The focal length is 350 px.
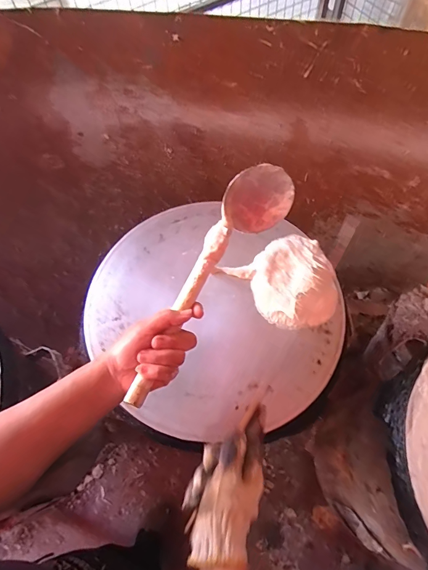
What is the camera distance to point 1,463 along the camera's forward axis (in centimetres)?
32.3

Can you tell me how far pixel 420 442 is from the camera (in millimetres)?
429

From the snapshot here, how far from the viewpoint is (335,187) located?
0.840 meters

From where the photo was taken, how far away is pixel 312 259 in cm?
55.2

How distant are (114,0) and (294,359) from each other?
110.1 centimetres

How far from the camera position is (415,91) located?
567mm

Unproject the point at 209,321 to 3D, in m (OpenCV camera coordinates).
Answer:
(-0.007, 0.054, 0.508)

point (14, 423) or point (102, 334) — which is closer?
point (14, 423)

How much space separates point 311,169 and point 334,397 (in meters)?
0.682

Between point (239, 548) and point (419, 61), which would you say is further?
point (419, 61)

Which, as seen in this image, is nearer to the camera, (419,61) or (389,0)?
(419,61)

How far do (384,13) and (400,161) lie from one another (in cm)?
86.3

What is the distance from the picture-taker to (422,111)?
23.38 inches

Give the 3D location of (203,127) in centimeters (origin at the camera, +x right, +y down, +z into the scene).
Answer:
(-2.2, -33.2, 77.7)

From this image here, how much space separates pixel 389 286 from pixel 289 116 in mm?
812

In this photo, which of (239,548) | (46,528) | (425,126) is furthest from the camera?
(46,528)

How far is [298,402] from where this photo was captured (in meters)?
0.463

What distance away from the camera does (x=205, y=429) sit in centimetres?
45.5

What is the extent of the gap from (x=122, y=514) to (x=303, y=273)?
1056mm

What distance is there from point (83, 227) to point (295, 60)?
763 mm

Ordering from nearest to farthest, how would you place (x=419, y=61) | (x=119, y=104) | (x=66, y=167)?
(x=419, y=61) < (x=119, y=104) < (x=66, y=167)

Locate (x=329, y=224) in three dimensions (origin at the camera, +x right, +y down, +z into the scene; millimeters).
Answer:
(312, -160, 971)

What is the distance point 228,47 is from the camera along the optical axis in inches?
23.29
